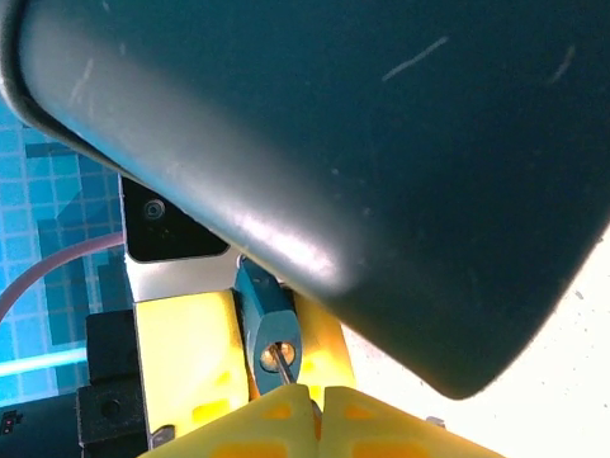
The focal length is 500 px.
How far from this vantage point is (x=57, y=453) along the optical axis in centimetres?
22.1

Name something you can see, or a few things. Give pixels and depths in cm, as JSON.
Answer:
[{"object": "padlock", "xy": [265, 322], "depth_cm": 11.1}, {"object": "key", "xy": [283, 368], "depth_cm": 11.5}]

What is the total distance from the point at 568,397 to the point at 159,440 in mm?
183

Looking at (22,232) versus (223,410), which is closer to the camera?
(223,410)

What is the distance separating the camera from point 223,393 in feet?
0.389

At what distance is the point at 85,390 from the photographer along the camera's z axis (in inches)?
6.80

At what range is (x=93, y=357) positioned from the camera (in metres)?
0.177

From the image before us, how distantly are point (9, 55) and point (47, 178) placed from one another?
2.371 feet

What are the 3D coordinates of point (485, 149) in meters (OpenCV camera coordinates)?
(0.019, -0.008, 0.052)

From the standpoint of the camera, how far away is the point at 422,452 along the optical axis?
6.9 centimetres

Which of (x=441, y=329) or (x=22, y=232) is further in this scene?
(x=22, y=232)

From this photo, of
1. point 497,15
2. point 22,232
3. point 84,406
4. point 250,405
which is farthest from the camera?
point 22,232

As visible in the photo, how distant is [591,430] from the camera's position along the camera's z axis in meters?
0.208

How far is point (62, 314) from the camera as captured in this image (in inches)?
27.28

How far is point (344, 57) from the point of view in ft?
0.176

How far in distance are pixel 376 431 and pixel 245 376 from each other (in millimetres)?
52

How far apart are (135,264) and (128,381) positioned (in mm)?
44

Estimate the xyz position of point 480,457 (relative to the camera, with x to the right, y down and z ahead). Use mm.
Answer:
(23, 30, 65)
